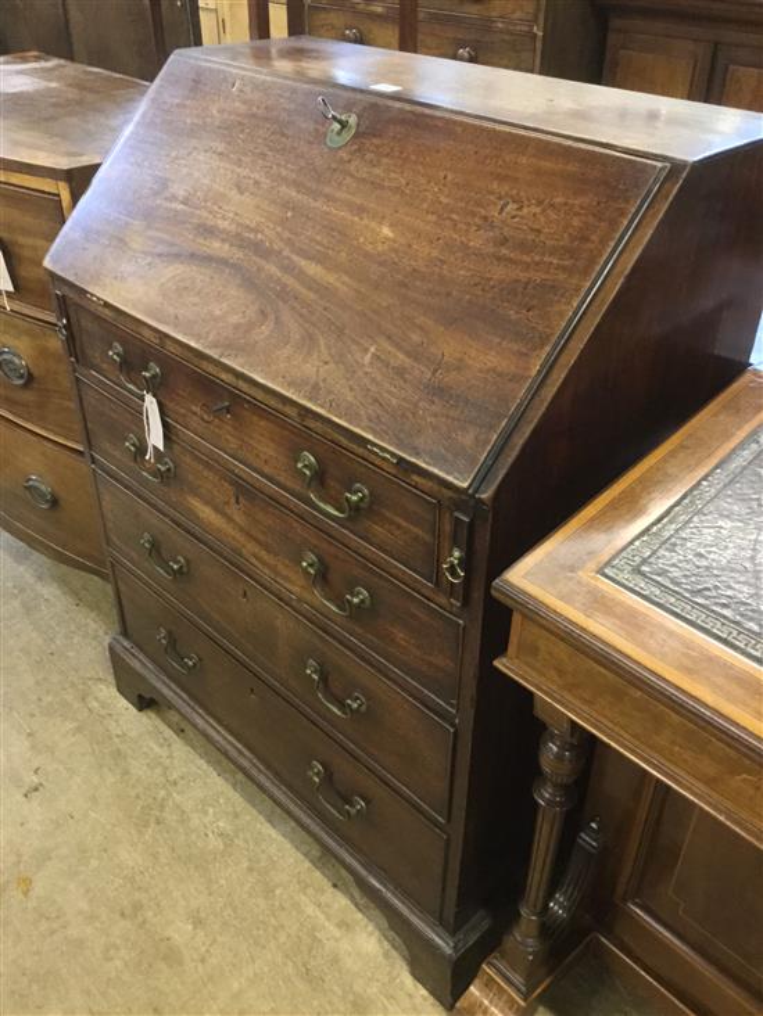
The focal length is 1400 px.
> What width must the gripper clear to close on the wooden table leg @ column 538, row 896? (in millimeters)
Approximately 90 mm.
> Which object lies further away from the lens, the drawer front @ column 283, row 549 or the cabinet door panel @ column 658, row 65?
The cabinet door panel is the more distant one.
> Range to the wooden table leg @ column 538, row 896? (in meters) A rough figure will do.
Its depth is about 2.05 m.
